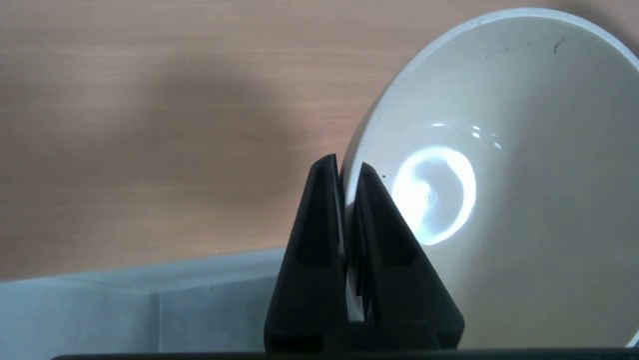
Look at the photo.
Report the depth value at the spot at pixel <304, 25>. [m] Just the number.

0.382

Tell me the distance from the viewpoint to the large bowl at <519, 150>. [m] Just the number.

0.162

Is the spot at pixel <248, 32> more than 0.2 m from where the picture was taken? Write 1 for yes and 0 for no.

1

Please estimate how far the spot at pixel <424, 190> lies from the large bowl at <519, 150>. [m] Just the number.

0.051

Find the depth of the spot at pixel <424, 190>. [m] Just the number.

0.164

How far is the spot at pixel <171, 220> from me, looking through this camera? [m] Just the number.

0.294

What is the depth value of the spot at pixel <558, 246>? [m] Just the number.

0.155

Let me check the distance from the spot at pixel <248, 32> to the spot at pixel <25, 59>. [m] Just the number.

0.209

